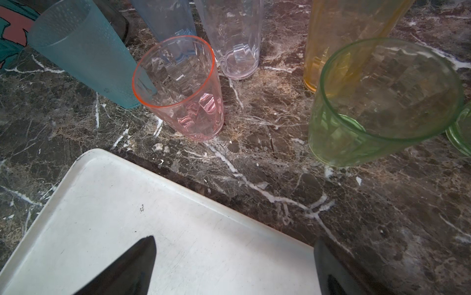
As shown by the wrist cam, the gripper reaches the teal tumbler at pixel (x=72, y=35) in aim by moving up.
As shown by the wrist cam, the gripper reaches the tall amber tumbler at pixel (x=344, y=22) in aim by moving up.
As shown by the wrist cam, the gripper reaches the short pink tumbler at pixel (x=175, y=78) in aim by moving up.
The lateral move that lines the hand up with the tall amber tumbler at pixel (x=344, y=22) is 0.094 m right.
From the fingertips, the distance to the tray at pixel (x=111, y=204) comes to 0.201 m.
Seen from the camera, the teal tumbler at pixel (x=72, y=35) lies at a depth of 0.166 m.
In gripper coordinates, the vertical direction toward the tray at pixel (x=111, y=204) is down.
